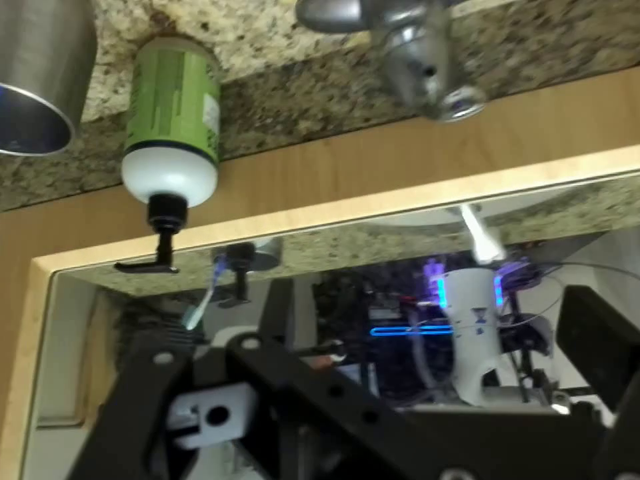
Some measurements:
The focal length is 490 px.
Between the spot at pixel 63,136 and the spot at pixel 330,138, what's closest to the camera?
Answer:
The spot at pixel 63,136.
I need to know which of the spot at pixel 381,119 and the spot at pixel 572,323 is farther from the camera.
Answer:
The spot at pixel 381,119.
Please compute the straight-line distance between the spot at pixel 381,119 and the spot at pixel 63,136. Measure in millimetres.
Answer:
About 218 mm.
